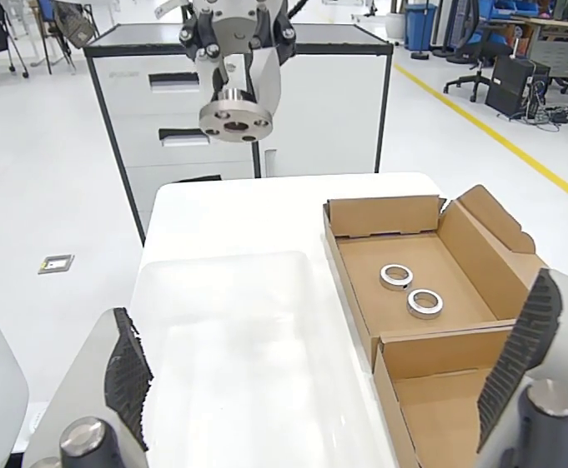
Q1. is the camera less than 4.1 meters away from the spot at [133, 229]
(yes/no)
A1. Yes

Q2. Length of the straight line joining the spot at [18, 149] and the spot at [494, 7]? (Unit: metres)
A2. Approx. 4.86 meters

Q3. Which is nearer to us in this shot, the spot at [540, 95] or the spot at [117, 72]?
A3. The spot at [117, 72]

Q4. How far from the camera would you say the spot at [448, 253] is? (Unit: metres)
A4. Approx. 0.66 meters

